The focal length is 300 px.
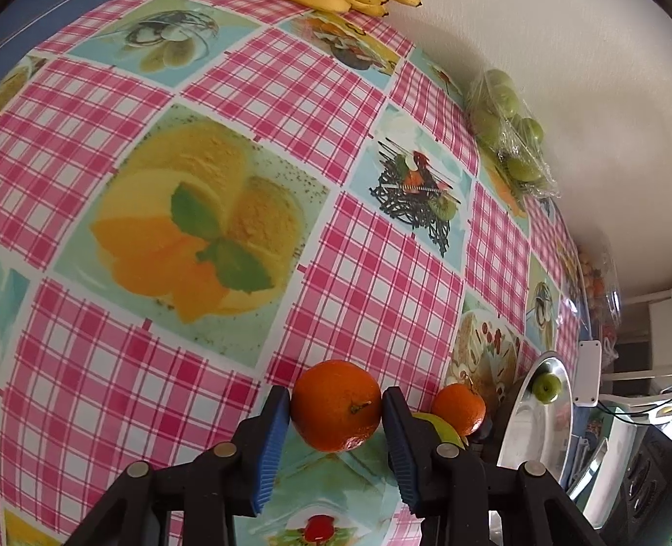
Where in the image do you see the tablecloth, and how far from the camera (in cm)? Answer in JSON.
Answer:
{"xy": [376, 289], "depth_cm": 18.3}

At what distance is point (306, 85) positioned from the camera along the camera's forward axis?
0.641ft

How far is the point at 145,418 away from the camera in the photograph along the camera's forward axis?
0.102 meters

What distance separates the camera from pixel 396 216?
0.679 feet

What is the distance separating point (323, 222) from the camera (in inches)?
6.87

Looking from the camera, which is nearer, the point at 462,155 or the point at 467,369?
the point at 467,369

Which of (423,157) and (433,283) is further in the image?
(423,157)

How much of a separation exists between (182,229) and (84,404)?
0.314 feet

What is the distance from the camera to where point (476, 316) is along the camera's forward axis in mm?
233

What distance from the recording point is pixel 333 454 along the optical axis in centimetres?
14.3

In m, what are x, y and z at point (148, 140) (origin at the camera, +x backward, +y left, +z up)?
(-0.130, 0.102, 0.078)

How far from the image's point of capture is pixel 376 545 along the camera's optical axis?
13.8 cm

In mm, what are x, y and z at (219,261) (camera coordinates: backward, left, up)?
(-139, 56, 7)

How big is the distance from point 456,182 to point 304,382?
0.772 ft

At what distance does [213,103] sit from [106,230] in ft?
0.326

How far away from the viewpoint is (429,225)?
0.225 metres

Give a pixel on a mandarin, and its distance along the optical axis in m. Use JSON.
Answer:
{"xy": [336, 405], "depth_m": 0.106}

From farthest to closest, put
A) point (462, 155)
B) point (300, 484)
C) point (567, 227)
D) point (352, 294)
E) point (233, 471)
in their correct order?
point (567, 227)
point (462, 155)
point (352, 294)
point (300, 484)
point (233, 471)

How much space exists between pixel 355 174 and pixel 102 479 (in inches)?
9.06
